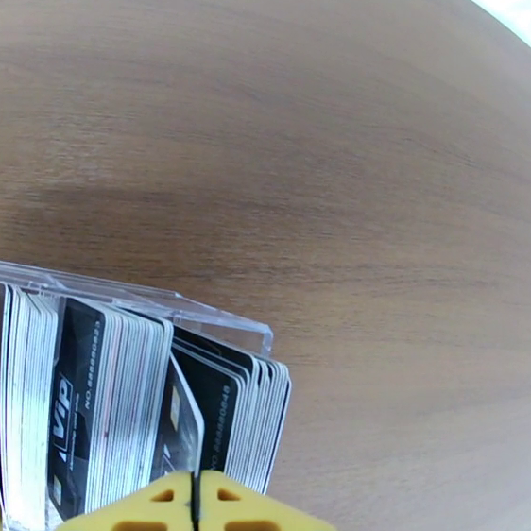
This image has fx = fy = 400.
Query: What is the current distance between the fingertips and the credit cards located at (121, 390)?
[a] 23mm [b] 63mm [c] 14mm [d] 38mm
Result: d
